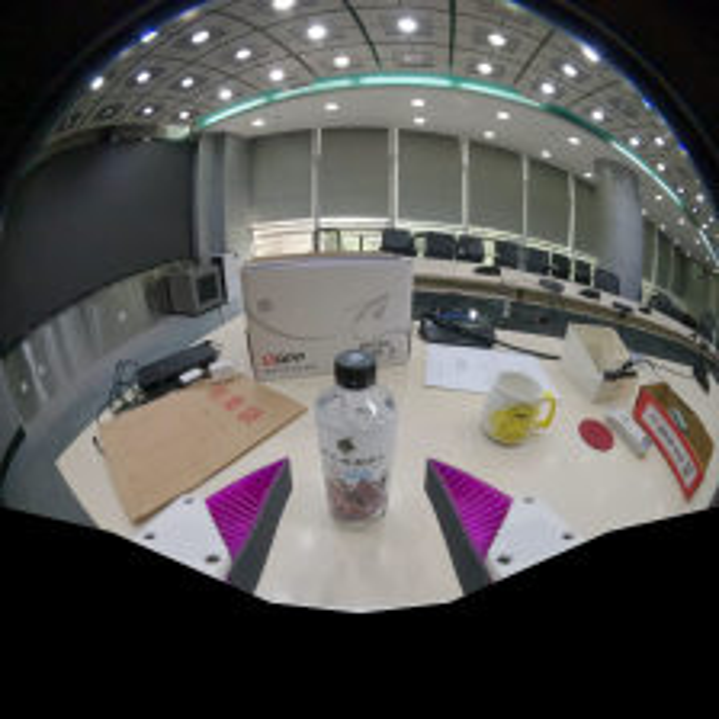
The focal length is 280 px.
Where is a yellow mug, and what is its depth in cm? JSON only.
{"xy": [511, 412], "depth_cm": 34.2}
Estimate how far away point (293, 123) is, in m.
3.39
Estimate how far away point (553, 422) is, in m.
0.40
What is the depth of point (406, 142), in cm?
397.2
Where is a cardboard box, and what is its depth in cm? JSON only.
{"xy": [303, 309], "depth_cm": 47.9}
